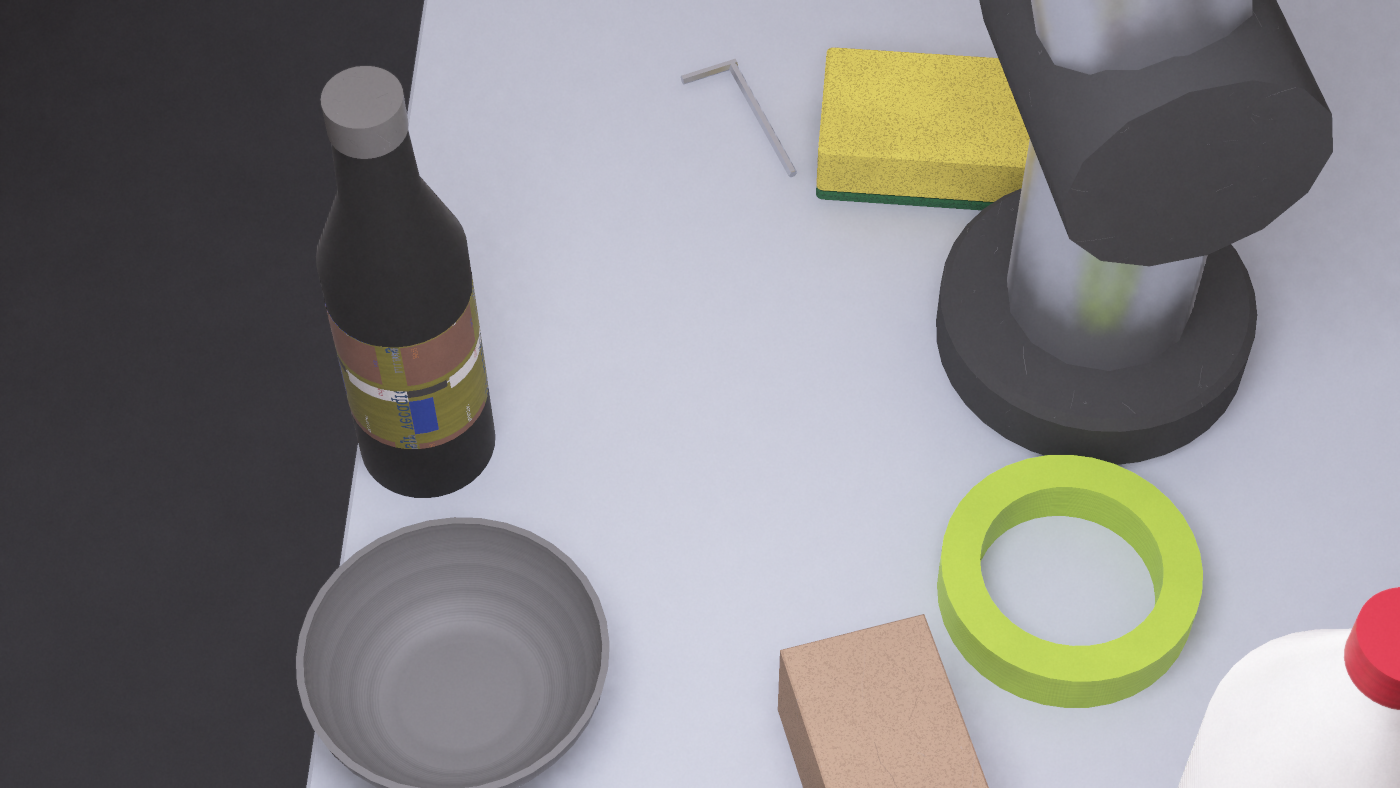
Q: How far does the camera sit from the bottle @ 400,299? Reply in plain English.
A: Approximately 92.7 cm.
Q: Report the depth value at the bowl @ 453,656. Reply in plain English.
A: Looks like 99.7 cm.
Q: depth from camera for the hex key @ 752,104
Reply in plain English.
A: About 116.3 cm from the camera.
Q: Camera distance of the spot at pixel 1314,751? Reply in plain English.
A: Roughly 68.1 cm from the viewpoint.
